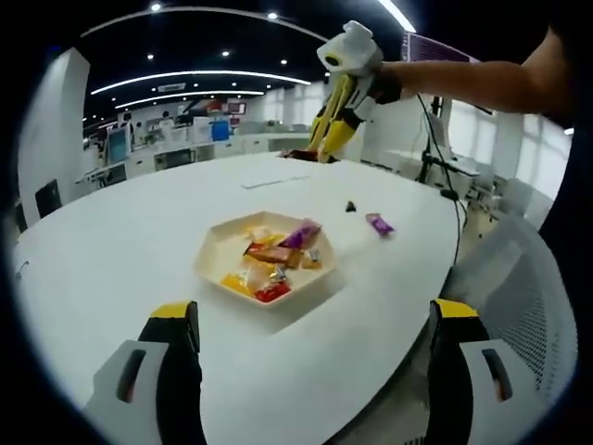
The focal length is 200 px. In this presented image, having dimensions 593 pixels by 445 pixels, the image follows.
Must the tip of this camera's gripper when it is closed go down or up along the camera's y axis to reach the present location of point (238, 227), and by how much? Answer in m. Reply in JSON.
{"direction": "up", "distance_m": 0.039}

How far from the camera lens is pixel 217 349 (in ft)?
0.528

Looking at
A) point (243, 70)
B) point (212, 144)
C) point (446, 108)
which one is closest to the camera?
point (446, 108)

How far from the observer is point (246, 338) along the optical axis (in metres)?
0.181

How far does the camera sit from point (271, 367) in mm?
154

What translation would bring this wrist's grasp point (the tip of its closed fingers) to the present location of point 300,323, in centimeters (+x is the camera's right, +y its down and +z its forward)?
(-0.7, 7.0, 8.5)

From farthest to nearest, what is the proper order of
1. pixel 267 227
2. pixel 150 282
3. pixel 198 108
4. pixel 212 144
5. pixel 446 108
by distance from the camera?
pixel 198 108 → pixel 212 144 → pixel 446 108 → pixel 267 227 → pixel 150 282

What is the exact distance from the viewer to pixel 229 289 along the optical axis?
21.2cm

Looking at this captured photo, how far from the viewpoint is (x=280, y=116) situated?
598.4 centimetres

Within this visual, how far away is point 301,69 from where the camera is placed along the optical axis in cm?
442.2

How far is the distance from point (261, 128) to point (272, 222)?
4059mm

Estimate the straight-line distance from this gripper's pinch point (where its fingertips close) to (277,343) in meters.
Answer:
0.105

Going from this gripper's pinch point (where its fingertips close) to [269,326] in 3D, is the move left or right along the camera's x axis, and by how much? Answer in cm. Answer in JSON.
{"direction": "left", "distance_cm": 4.3}

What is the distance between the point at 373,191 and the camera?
667 millimetres

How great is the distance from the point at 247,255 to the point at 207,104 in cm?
743.3

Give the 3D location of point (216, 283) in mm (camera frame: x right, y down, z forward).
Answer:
(-115, 77, 216)

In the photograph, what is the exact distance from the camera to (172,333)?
5.8 cm

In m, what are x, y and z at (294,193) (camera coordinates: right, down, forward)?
(-0.044, -0.084, 0.585)

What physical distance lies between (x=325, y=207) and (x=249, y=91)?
712.7 cm

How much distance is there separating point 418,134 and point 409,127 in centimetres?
41.7

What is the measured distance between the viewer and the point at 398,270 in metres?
0.304

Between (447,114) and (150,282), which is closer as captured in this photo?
(150,282)

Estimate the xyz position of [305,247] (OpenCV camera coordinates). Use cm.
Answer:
(-0.6, 4.4, 31.9)

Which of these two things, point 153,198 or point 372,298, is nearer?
point 372,298

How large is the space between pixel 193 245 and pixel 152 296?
0.136m

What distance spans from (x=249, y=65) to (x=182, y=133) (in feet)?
12.785

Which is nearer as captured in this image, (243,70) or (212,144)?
(212,144)
